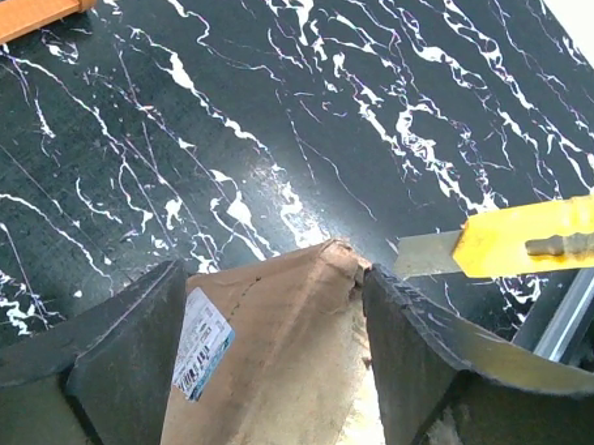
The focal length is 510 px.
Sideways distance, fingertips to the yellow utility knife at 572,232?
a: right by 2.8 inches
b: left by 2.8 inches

a

